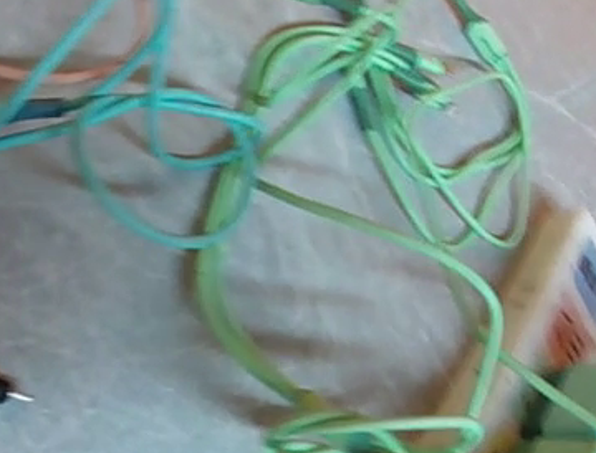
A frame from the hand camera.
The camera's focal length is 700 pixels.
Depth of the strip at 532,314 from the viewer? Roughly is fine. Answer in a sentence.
From the look of it, the strip at 532,314 is 0.29 meters from the camera.
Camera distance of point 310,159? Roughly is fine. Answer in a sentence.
Seen from the camera, point 310,159 lies at a depth of 0.28 meters.
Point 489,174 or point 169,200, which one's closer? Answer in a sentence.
Of point 169,200 and point 489,174, the shallower in depth is point 169,200.
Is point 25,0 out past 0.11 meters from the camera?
yes
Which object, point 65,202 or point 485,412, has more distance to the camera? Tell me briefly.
For point 65,202 versus point 485,412, the deeper object is point 485,412.
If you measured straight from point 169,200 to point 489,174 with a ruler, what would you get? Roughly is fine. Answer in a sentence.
Taking depth into account, point 169,200 and point 489,174 are 0.18 meters apart.
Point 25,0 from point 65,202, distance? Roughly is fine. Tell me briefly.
The distance separating point 25,0 and point 65,202 is roughly 0.07 meters.
